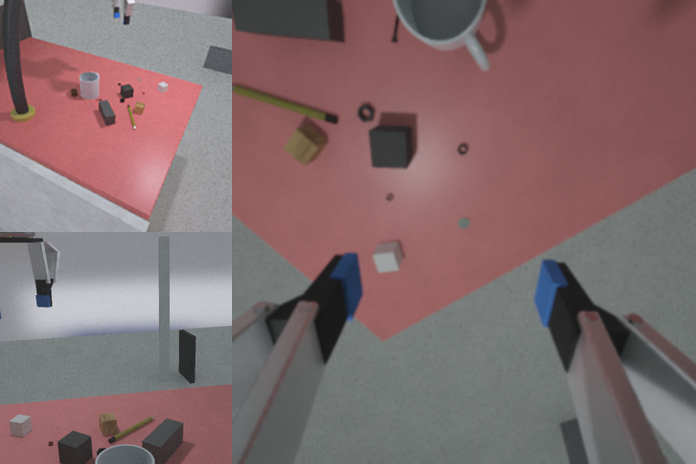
- Camera distance of the coin at (463, 222)? A rough figure will do.
- 0.46 m.
- If I'm looking through this camera, how far away is the cube at (390, 146)? A rough figure will do.
- 0.36 m.
- The nut at (363, 117) closer than 0.5 m to the lens? Return a boolean.
- True
- Give the depth of the bolt at (395, 30) relative to the camera. A rough figure will do.
- 0.34 m.
- Estimate the distance between the camera and the mug at (445, 24). A rough figure will do.
- 0.34 m.
- Distance of the block at (304, 144) from the lens? A rough figure will do.
- 0.37 m.
